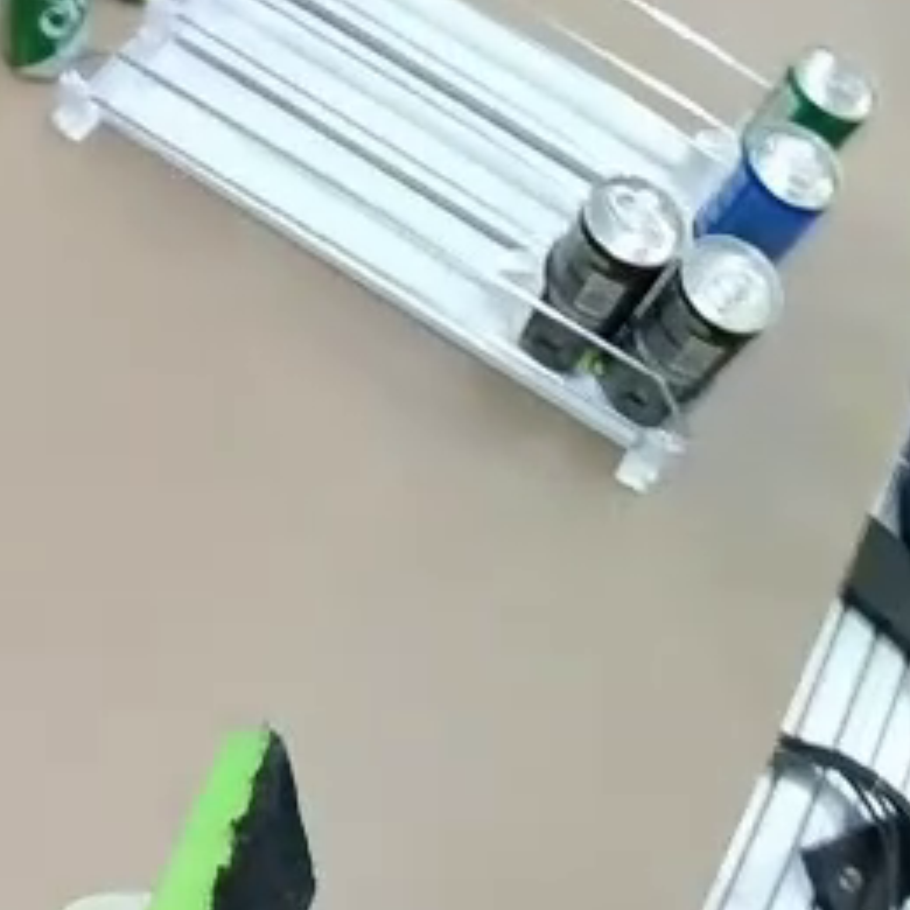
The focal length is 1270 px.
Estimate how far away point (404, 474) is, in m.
0.628
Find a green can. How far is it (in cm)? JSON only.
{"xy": [824, 96], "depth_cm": 64.1}
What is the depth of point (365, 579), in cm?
59.8
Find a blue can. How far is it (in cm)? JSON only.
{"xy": [785, 180], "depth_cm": 60.4}
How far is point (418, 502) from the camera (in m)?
0.624
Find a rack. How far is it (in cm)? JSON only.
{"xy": [351, 103], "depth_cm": 71.0}
